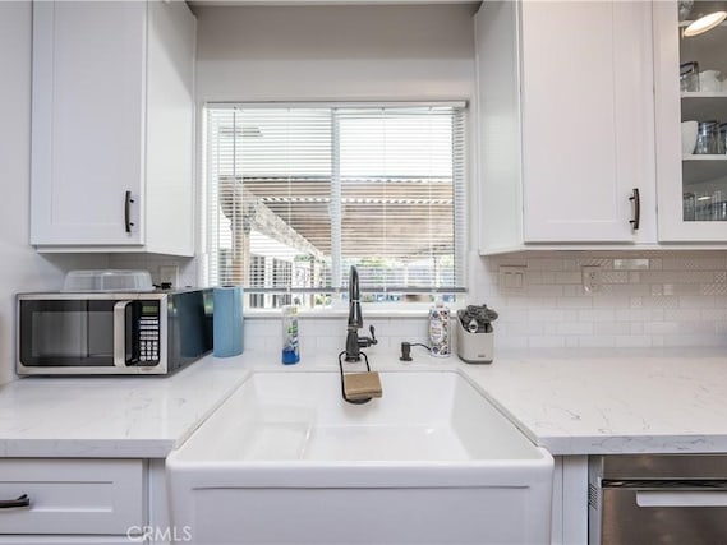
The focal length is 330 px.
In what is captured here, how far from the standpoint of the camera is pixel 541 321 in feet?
5.09

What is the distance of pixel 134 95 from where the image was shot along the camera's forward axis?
3.59ft

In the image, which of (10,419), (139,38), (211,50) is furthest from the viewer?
(211,50)

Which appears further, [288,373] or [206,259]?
[206,259]

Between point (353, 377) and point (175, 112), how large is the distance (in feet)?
4.21

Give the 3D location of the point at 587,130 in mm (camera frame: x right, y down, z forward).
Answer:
(782, -500, 1208)

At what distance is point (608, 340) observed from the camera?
157 centimetres

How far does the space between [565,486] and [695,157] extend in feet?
4.17

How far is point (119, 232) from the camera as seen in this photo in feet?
3.60

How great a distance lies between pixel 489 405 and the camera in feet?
3.31

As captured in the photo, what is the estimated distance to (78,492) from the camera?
0.69m

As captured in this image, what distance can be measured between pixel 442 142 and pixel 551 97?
51 cm

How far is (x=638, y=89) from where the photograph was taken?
4.03ft

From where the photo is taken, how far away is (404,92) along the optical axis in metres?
1.55

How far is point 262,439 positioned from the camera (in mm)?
1080

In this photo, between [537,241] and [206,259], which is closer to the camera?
[537,241]

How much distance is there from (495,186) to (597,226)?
393 millimetres

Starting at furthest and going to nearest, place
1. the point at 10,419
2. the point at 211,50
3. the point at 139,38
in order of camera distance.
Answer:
the point at 211,50 > the point at 139,38 > the point at 10,419

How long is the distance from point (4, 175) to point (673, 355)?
8.52 feet

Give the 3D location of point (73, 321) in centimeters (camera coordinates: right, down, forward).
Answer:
(-99, 17, 107)

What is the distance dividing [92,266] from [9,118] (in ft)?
1.98

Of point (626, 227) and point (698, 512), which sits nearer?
point (698, 512)

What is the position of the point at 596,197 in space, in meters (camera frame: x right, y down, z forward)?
(0.82, -0.27, 1.22)
